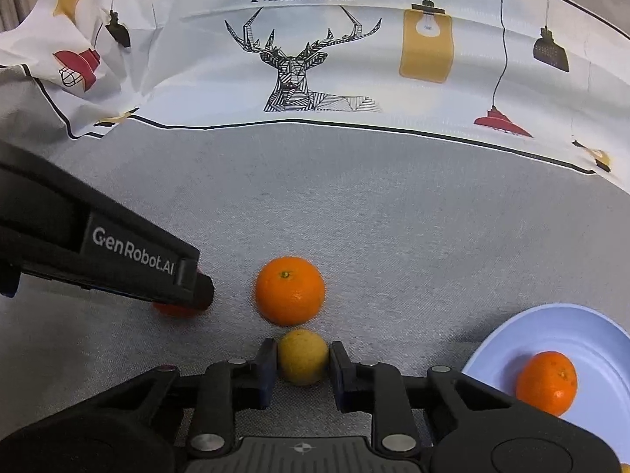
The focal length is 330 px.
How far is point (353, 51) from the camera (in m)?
0.317
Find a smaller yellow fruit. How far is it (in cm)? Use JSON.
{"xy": [303, 352], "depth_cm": 13.1}
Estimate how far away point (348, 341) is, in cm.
17.7
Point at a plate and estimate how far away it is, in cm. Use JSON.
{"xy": [573, 324], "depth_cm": 15.0}
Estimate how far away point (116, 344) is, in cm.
17.1
